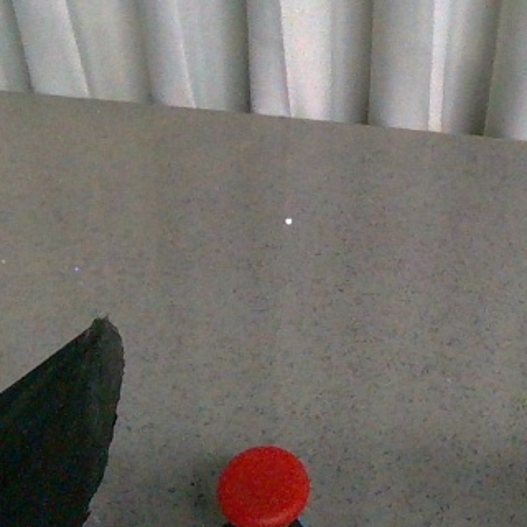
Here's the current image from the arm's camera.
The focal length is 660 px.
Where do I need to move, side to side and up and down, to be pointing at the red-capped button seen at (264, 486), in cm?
Left by 3.3 cm, down by 16.4 cm
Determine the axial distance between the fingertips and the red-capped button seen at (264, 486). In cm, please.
9.8 cm
